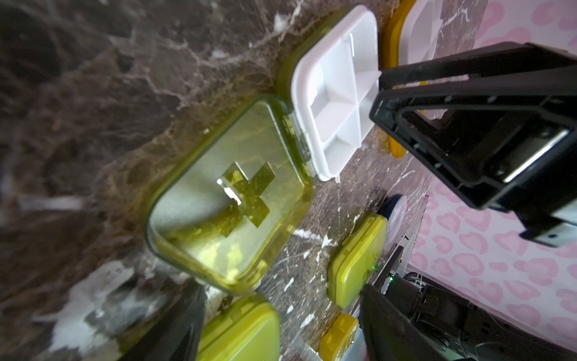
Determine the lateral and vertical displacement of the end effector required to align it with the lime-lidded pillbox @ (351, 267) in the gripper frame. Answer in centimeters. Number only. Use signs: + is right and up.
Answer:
(6.8, -7.1)
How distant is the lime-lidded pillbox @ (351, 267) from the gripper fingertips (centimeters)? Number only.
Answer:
12.4
